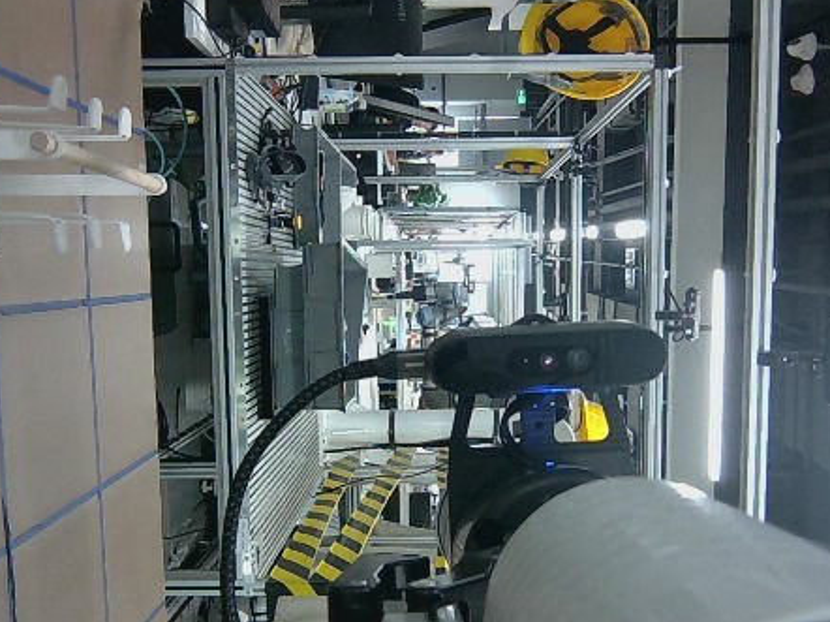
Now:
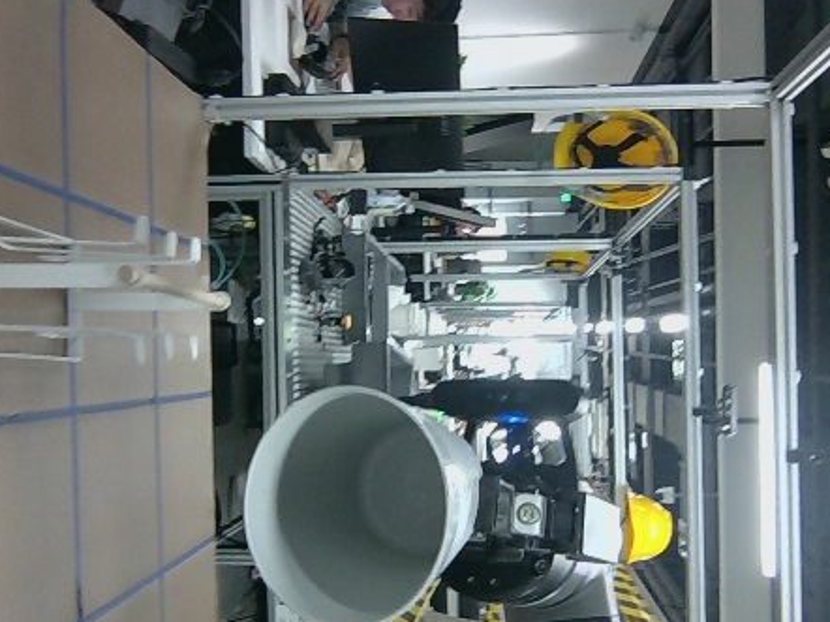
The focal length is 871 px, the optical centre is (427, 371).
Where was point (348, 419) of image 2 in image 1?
moved
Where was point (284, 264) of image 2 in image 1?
[230, 158]
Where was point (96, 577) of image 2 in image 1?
[25, 495]
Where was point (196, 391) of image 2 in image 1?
[134, 293]
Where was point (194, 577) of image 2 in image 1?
[136, 492]
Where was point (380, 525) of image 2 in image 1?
moved
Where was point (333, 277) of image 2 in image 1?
[282, 173]
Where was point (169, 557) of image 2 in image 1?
[110, 470]
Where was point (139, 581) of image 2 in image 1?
[77, 497]
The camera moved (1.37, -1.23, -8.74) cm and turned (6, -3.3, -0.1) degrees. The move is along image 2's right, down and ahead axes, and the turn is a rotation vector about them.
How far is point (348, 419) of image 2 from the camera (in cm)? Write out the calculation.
In image 1: it moved, so can't triangulate
Estimated depth ≈ 33.3 cm
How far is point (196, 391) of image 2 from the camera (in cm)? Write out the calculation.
In image 1: (134, 293)
Lens distortion: small
Corrected for the turn = (134, 293) rotated by (-6, 3.3, 0.1) degrees = (190, 385)
Disparity in x = 190 − 196 = -6 px, too small to triangulate
Estimated depth ≈ 136.9 cm
